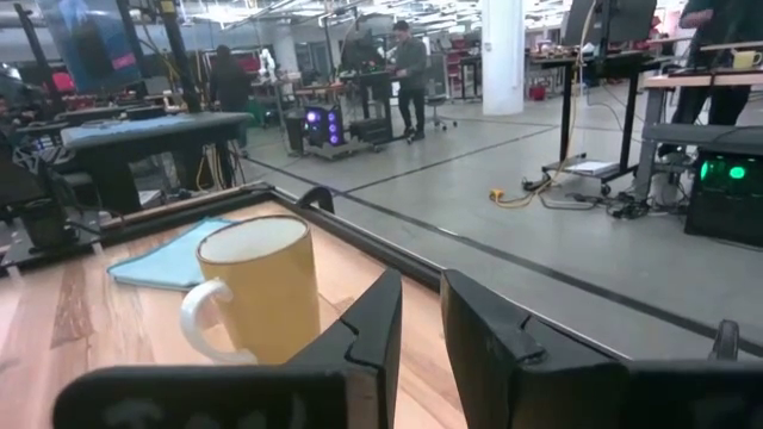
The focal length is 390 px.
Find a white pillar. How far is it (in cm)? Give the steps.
Pixel: (284, 49)
Edges: (280, 25), (287, 70)
Size in the image = √((287 − 280)² + (70 − 25)²) = 46 px
True size ≈ 58.0 cm
Distance = focal length × true size / size in the image = 390 × 58.0 / 46 = 491.7 cm
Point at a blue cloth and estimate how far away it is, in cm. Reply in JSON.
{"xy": [165, 268], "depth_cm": 53.9}
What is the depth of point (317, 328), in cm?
35.4
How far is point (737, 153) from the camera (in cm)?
196.7
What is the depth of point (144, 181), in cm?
352.0
